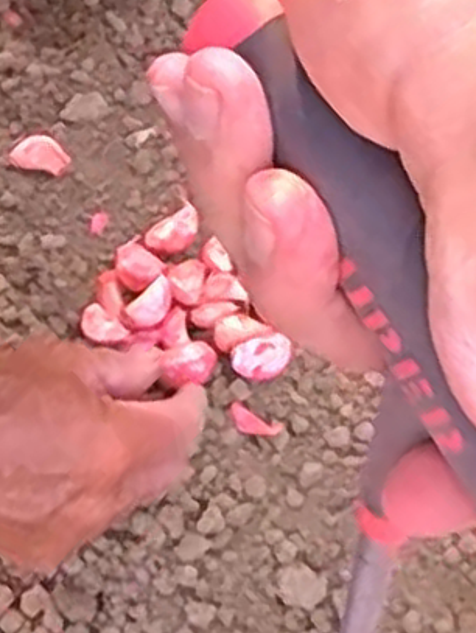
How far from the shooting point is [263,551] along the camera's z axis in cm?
47.4

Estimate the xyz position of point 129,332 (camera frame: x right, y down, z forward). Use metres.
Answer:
(-0.052, 0.007, 0.494)

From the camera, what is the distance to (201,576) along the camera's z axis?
469mm

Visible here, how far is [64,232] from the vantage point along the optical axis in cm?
52.6

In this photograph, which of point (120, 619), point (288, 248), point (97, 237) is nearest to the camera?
point (288, 248)

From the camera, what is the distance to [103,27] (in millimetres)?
557

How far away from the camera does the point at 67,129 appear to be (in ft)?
1.785

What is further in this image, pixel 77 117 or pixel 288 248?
pixel 77 117

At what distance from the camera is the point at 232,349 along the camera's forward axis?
0.493m

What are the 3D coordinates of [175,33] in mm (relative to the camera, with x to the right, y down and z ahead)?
(-35, -157, 560)

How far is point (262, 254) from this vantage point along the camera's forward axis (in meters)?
0.185

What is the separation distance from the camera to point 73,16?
561mm

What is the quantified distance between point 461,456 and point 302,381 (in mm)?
319

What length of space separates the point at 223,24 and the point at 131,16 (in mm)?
390

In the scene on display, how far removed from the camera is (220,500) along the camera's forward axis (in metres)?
0.478

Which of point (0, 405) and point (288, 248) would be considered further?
point (0, 405)

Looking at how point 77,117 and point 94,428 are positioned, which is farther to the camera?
point 77,117

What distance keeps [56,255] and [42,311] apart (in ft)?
0.104

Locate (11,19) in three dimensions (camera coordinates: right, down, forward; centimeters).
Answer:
(-12.7, -16.7, 56.1)

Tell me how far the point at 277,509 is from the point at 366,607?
0.656 ft

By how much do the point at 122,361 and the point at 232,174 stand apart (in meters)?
0.266

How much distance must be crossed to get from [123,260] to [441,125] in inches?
14.24

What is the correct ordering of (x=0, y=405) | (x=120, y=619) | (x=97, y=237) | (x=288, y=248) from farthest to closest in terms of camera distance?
1. (x=97, y=237)
2. (x=120, y=619)
3. (x=0, y=405)
4. (x=288, y=248)
